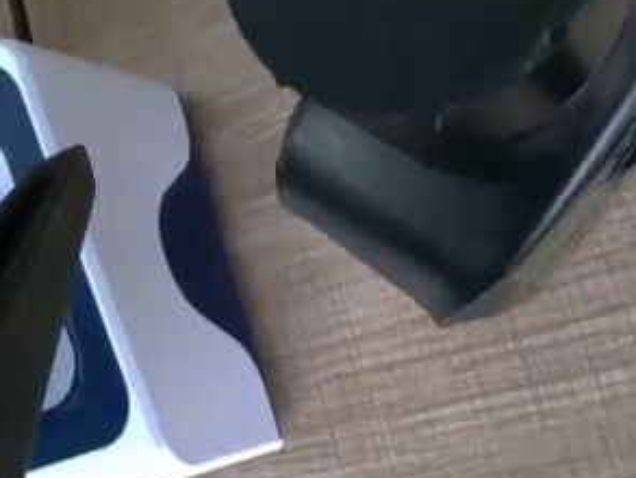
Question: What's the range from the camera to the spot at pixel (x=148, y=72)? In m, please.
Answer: Depth: 0.235 m.

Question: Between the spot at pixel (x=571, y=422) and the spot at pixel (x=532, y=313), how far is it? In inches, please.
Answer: Around 1.1 in.

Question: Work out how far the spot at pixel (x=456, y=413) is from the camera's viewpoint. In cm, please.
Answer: About 18.9 cm.

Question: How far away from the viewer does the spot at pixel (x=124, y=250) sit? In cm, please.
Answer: It's 17.4 cm away.

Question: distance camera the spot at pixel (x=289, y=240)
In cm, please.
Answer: About 21.0 cm from the camera.

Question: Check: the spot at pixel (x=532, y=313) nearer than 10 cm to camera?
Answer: No.

